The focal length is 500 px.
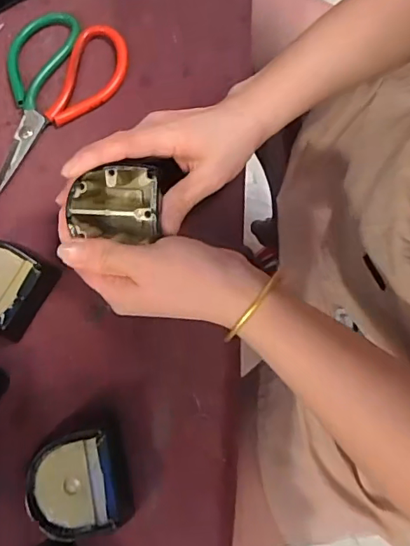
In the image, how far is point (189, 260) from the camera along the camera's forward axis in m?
0.32

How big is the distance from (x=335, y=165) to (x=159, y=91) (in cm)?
20.6

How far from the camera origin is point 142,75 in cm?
42.2

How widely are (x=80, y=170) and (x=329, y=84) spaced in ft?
0.64

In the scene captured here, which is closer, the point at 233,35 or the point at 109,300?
the point at 109,300

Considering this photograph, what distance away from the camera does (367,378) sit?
0.31 meters

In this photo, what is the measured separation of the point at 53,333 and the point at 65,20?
278 mm

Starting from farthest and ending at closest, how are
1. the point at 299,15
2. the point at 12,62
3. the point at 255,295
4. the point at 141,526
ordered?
1. the point at 299,15
2. the point at 12,62
3. the point at 141,526
4. the point at 255,295

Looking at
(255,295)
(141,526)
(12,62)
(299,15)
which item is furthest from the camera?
(299,15)

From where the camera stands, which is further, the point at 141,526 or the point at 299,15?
the point at 299,15

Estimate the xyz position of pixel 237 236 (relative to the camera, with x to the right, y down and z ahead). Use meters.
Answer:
(0.024, -0.031, 0.397)

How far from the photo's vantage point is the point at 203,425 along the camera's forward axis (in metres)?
0.38

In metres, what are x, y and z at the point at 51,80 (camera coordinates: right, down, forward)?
(-0.136, -0.171, 0.407)

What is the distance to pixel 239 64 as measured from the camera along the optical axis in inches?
16.70

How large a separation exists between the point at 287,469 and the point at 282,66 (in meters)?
0.33

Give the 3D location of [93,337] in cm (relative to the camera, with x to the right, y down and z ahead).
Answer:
(-8.5, 4.6, 38.8)

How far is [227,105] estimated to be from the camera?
1.173 feet

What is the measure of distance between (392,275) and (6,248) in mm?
275

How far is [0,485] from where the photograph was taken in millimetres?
376

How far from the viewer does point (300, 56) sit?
35.4 cm

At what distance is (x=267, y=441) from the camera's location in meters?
0.49

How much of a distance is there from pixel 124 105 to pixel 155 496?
0.30m
